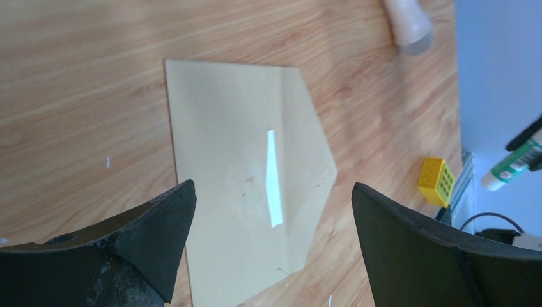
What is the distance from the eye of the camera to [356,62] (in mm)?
349

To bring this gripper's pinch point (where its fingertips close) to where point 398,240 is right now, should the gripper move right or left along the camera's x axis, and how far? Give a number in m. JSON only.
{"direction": "right", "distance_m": 0.044}

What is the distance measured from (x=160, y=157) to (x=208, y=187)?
0.154 feet

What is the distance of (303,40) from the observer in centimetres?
28.4

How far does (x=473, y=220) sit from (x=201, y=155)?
874 millimetres

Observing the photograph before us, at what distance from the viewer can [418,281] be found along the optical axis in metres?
0.08

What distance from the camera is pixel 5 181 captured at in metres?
0.15

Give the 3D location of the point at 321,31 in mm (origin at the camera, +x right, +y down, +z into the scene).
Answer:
(49, -136, 300)

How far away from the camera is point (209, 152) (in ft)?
0.74

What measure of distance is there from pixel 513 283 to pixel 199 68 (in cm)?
21.2

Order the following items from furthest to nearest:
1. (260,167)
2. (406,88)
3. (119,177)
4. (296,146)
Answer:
1. (406,88)
2. (296,146)
3. (260,167)
4. (119,177)

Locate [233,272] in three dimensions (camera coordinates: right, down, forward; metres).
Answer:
(-0.039, 0.108, 0.255)

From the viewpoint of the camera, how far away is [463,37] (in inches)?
24.88

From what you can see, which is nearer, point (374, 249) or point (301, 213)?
point (374, 249)

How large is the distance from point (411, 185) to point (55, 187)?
512 mm

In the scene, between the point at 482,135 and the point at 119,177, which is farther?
the point at 482,135

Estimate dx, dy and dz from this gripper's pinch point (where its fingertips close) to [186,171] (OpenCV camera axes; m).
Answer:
(-0.068, -0.005, 0.065)

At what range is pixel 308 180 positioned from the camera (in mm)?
310

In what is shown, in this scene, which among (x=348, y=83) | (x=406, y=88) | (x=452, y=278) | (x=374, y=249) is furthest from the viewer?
(x=406, y=88)

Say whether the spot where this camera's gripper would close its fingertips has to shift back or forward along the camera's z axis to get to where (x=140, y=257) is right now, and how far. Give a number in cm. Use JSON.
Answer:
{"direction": "back", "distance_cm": 6.1}

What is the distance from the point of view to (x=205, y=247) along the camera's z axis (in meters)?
0.23

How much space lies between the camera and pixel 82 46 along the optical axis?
163 mm

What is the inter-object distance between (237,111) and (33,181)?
144 millimetres

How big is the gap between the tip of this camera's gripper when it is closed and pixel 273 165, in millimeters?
123

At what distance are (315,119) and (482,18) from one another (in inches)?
21.97

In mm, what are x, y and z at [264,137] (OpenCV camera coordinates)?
(-11, -17, 261)

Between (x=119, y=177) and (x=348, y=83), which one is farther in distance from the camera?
(x=348, y=83)
